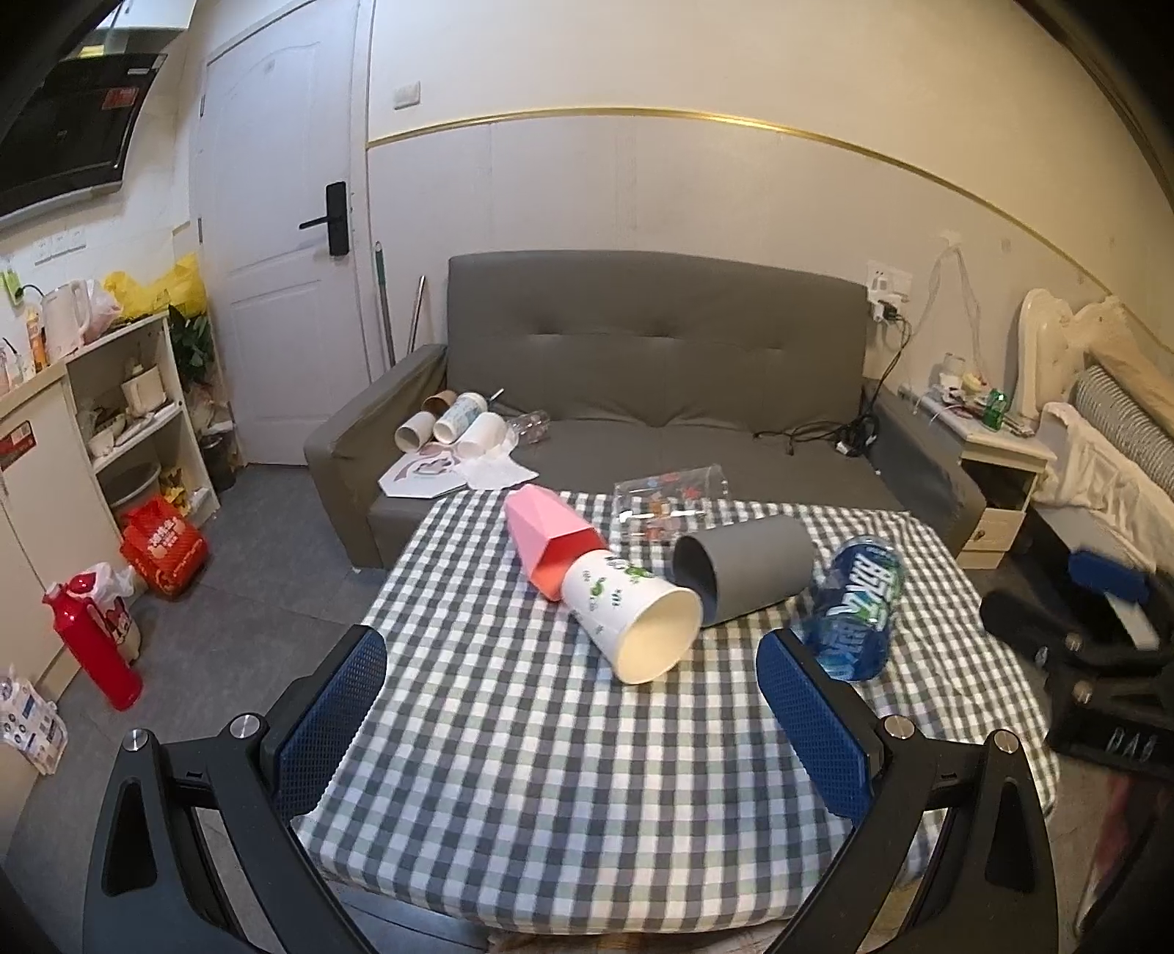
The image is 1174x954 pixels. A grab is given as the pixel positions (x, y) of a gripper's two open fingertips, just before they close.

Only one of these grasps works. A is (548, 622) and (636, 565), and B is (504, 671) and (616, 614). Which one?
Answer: A

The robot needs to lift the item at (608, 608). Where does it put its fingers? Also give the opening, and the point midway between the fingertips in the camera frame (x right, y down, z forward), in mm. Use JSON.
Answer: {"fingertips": [[588, 645], [704, 598]], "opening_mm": 90, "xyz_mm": [52, 76, 281]}

